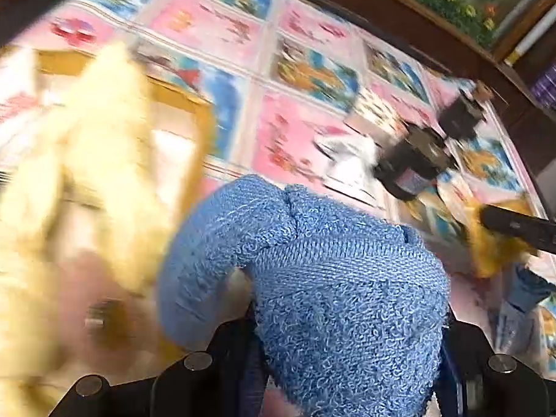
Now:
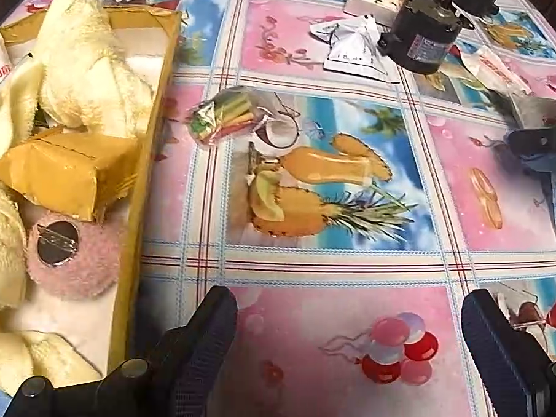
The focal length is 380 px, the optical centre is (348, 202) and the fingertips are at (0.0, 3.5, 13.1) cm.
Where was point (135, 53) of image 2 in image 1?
[158, 127]
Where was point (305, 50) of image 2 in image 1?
[309, 160]
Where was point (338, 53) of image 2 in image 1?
[338, 173]
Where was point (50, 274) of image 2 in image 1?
[76, 344]
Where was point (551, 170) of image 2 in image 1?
[499, 303]
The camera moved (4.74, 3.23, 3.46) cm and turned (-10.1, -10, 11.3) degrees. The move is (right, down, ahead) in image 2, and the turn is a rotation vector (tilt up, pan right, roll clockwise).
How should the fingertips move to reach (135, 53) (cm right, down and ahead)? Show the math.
Match in image 1: (158, 127)
Lens distortion: too large to triangulate
Estimated depth ≈ 23.7 cm
Right of the camera ≈ -16.0 cm
Down from the camera ≈ -11.1 cm
From the fingertips = (right, down, depth) − fingertips = (-16.0, -11.1, 23.7) − (0.0, 3.5, 13.1) = (-16.0, -14.6, 10.6) cm
Is that point where the fingertips would close? no
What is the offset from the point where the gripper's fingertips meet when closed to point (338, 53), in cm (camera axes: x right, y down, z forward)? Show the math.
Match in image 1: (338, 173)
Lens distortion: small
Without the rotation = (338, 173) rotated by (10.1, 10, -11.3) degrees = (393, 100)
Disparity in x = 393 − 338 = 55 px
Pixels from centre = 393 − 348 = 45 px
Depth = (focal length × move right − pixels from centre × move ahead) / disparity = (380 × 4.74 − 45 × 3.46) / 55 = (1801.2 − 155.7) / 55 = 1645.5 / 55 = 29.9 cm
Right of the camera ≈ -0.8 cm
Down from the camera ≈ -12.3 cm
From the fingertips = (right, down, depth) − fingertips = (-0.8, -12.3, 29.9) − (0.0, 3.5, 13.1) = (-0.8, -15.8, 16.8) cm
Is that point where the fingertips would close? no
